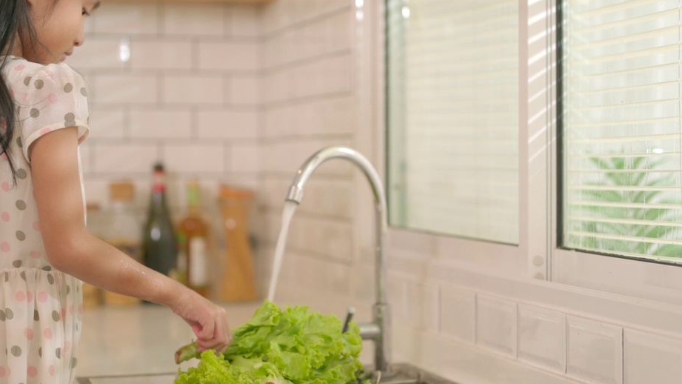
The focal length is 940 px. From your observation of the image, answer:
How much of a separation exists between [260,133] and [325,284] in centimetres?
56

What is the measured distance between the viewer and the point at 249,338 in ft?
3.78

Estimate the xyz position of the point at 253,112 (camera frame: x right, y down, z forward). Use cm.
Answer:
(-22, -20, 237)

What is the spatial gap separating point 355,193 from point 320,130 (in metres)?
0.24

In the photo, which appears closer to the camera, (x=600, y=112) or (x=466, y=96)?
(x=600, y=112)

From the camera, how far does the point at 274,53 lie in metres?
2.27

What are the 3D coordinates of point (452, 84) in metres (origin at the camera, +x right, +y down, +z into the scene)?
(0.18, -0.18, 1.52)

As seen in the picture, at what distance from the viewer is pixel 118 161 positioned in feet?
7.44

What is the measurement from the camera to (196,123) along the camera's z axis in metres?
2.32

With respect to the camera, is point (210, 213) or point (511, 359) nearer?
point (511, 359)

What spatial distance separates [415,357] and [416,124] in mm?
401

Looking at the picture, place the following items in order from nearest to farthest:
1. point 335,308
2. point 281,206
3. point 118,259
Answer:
point 118,259, point 335,308, point 281,206

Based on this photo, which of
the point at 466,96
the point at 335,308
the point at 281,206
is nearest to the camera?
the point at 466,96

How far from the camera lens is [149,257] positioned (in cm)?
220

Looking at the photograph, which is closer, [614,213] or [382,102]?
[614,213]

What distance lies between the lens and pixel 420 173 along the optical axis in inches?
64.0

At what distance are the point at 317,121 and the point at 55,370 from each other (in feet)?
3.38

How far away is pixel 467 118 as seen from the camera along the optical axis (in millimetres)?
1480

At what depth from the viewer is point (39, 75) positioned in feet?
3.24

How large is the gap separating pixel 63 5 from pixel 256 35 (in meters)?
1.31

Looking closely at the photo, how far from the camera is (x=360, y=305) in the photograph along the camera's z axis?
5.83 feet

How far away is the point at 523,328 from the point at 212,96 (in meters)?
1.29

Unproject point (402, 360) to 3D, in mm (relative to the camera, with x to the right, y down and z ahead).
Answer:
(101, 276, 1546)
